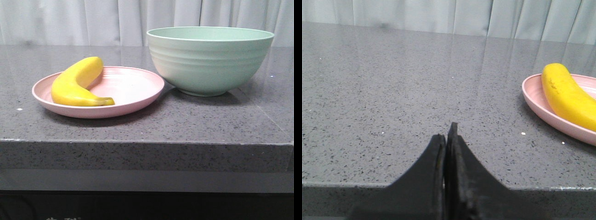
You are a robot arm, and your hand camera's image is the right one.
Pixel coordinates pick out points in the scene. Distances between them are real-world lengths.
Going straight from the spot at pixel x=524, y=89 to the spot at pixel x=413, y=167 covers 0.258 meters.
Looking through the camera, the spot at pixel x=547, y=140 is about 0.256 meters away.
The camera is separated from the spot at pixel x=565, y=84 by 0.295 meters.
